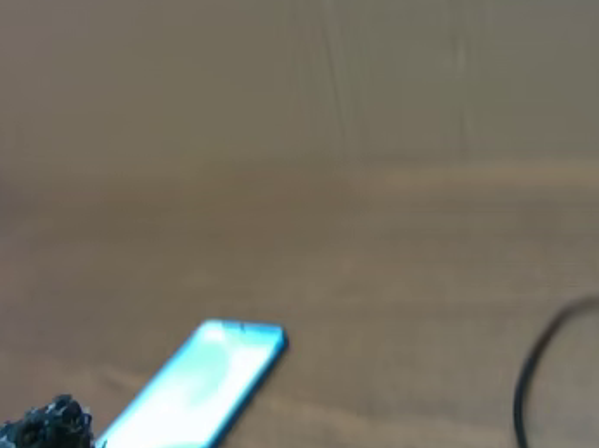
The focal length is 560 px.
From the end effector fingertips to the phone at (186, 409) it is 29.1 cm.
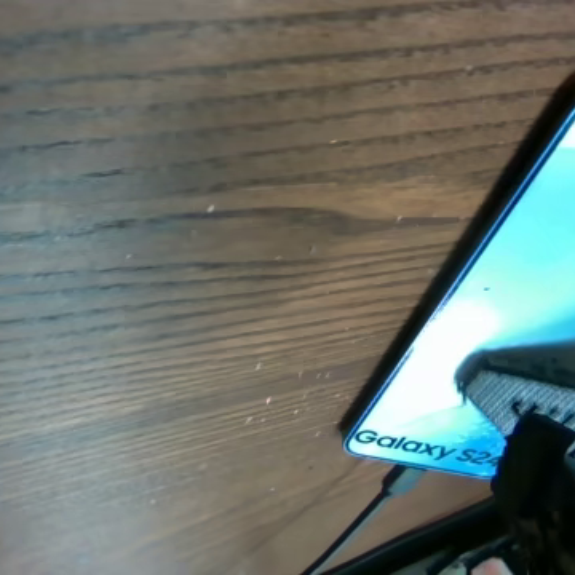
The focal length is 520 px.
From the end effector fingertips to the phone at (571, 264) it is 12.4 cm.
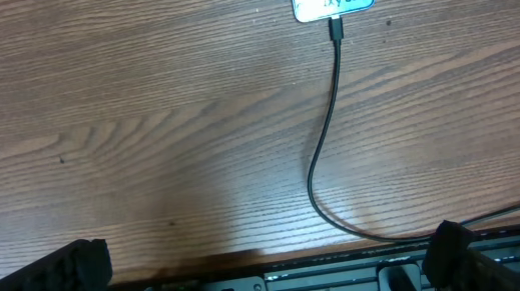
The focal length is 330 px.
From the end effector fingertips to the charger at (337, 29) it is 27.4 cm.
